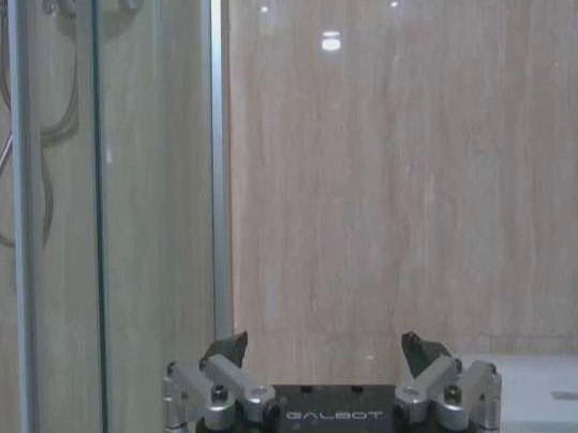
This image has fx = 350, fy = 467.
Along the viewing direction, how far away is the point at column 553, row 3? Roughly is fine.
~68 cm.
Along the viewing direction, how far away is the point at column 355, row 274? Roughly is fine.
~72 cm.
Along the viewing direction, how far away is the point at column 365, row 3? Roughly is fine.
~75 cm.
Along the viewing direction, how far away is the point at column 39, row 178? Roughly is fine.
~35 cm.
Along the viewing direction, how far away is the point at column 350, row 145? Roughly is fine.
~73 cm.
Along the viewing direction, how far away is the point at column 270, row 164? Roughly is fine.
~76 cm.
